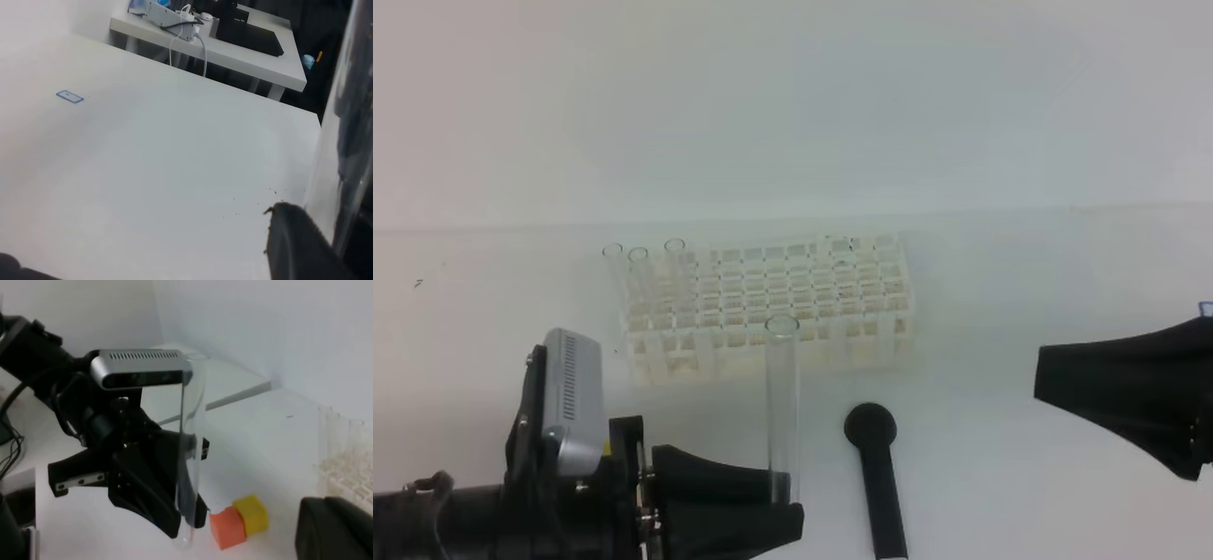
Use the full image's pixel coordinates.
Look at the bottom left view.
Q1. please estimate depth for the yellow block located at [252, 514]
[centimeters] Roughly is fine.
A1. 47cm

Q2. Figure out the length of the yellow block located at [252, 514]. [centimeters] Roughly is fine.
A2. 5cm

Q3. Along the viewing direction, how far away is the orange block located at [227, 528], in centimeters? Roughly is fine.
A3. 46cm

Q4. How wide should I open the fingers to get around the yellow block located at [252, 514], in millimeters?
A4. 34mm

